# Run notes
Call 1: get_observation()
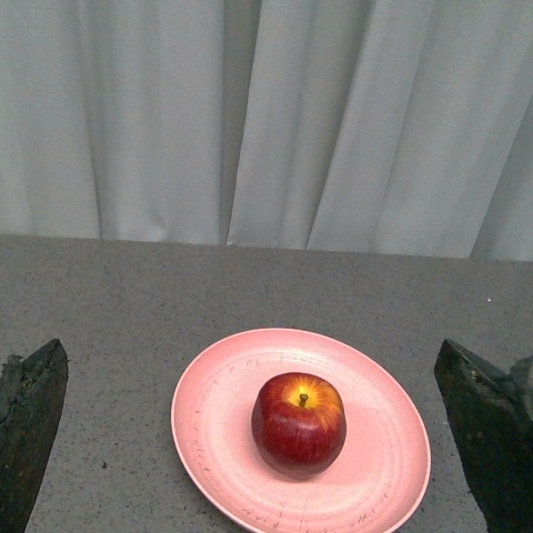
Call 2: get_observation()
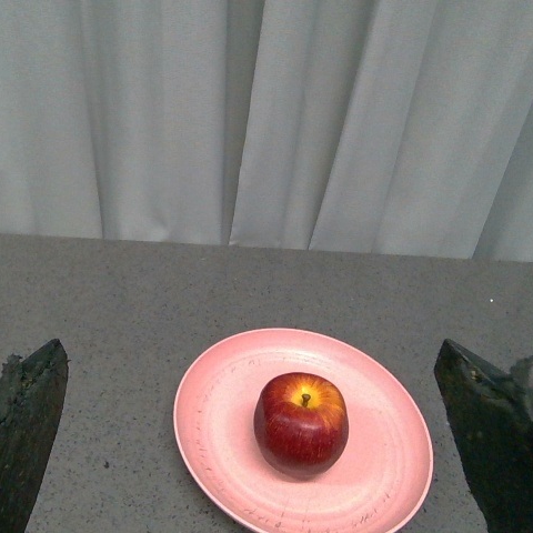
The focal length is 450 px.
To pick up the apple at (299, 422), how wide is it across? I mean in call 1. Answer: It's about 0.074 metres across.
